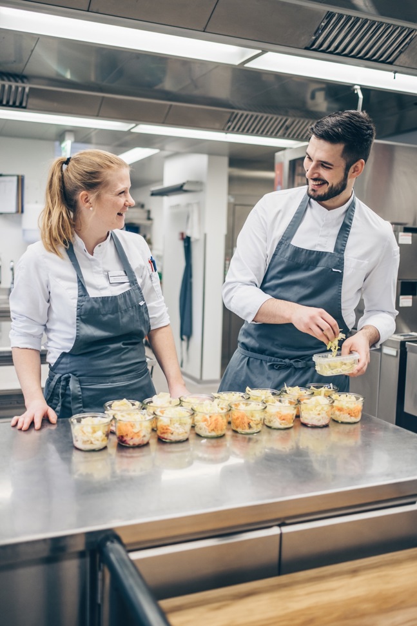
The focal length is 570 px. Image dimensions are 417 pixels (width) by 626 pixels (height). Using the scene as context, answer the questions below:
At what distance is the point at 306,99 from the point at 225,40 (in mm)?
1982

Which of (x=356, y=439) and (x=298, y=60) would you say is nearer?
(x=356, y=439)

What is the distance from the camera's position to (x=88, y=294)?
1914mm

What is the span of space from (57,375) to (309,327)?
85cm

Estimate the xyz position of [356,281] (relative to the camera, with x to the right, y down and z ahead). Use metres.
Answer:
(0.56, -0.12, 2.17)

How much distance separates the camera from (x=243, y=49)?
2994 mm

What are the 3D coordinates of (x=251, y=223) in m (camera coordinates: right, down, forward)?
(0.17, -0.35, 2.22)

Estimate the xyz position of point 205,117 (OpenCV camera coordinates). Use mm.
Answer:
(-26, -1584, 4621)

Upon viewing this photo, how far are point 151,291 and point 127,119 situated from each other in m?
2.70

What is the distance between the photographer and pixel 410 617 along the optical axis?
45.7 inches

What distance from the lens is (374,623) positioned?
3.72 ft

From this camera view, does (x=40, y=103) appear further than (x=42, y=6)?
Yes

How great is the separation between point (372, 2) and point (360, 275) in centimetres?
132

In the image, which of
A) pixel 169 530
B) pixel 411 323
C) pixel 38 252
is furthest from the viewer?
pixel 411 323

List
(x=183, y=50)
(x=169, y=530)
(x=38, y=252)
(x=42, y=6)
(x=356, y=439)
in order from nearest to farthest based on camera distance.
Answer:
(x=169, y=530), (x=356, y=439), (x=38, y=252), (x=42, y=6), (x=183, y=50)

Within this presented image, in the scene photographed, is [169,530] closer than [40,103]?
Yes

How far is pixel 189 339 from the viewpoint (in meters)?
7.26

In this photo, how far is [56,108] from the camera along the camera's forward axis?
13.9 ft

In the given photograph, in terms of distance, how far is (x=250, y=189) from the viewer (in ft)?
23.9

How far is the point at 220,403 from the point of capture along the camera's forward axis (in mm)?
1637

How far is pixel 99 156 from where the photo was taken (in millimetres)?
1900

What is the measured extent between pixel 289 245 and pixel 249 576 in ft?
4.18

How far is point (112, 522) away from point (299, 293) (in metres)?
1.27
